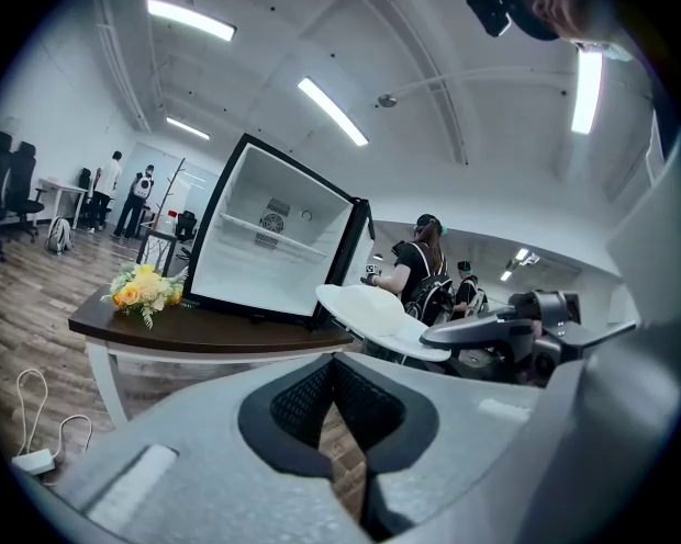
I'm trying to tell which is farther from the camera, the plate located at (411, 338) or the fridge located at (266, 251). fridge
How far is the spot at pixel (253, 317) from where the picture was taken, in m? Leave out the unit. 0.444
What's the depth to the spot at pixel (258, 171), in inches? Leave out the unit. 17.9
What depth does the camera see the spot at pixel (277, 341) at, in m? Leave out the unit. 0.402
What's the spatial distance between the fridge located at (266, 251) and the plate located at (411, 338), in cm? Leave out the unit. 60.6
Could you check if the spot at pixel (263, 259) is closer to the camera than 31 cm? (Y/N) N
